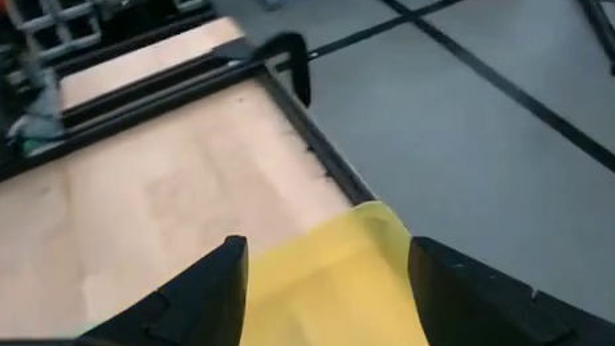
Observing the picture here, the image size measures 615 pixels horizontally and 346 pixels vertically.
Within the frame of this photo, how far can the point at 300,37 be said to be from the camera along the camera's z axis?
2.123 ft

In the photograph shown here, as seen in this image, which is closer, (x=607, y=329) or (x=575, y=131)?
(x=607, y=329)

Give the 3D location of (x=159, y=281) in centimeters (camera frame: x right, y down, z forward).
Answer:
(-15.6, 11.4, 44.2)

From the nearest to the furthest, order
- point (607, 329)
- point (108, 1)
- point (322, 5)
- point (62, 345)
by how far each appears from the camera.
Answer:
1. point (62, 345)
2. point (607, 329)
3. point (108, 1)
4. point (322, 5)

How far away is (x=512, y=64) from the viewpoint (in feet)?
6.399

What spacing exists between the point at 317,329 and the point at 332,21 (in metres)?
2.120

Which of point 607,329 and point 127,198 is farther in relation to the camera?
point 127,198

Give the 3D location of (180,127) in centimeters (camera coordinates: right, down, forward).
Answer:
(-17.7, -6.3, 59.3)

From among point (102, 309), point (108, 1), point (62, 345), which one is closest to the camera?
point (62, 345)

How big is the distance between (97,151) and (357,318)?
0.418 meters

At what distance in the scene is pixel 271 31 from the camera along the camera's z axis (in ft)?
7.506

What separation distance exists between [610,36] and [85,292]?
7.560 ft

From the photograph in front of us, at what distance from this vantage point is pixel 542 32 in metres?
2.083

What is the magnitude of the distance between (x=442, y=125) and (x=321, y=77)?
0.594 meters

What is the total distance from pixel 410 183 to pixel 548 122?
62.1cm

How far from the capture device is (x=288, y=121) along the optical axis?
1.902 feet

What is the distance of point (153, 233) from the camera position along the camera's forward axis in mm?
482

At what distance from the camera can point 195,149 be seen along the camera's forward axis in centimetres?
56.3

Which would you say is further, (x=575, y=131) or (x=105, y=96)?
(x=575, y=131)

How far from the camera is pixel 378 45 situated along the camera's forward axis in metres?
2.128

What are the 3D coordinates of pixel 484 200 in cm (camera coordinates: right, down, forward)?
(60.0, 9.5, 148.3)

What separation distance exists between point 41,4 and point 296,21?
1222 mm

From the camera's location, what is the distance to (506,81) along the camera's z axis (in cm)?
187.4
